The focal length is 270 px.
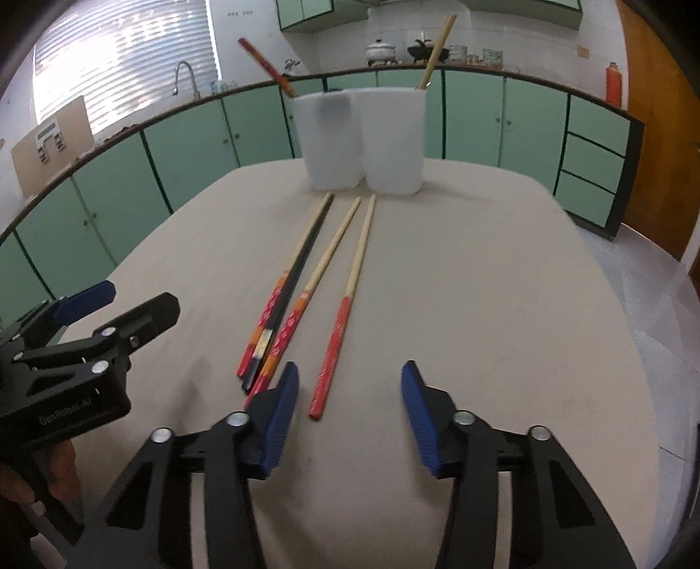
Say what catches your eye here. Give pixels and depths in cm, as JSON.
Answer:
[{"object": "red-tipped chopstick", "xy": [345, 301], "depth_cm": 16.9}]

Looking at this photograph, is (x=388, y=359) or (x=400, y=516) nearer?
(x=400, y=516)

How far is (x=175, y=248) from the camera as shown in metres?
0.270

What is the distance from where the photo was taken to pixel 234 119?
1211 mm

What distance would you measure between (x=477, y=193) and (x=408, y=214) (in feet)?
0.355

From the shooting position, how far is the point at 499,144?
117.3 centimetres

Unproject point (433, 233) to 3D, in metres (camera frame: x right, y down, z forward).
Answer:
(0.073, -0.057, 0.222)

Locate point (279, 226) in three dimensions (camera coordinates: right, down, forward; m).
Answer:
(-0.072, -0.073, 0.261)

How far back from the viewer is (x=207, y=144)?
1.168 m

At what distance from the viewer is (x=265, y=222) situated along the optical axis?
273mm

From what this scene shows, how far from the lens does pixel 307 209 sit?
0.282 meters

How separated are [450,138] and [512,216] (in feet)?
4.910

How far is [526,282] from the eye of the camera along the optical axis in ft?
0.554

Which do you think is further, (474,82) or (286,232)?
(474,82)

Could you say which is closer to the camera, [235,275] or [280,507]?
[280,507]

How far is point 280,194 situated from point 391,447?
1.042 feet

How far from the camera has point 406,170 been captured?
26.5cm

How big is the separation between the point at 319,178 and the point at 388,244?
0.491 feet
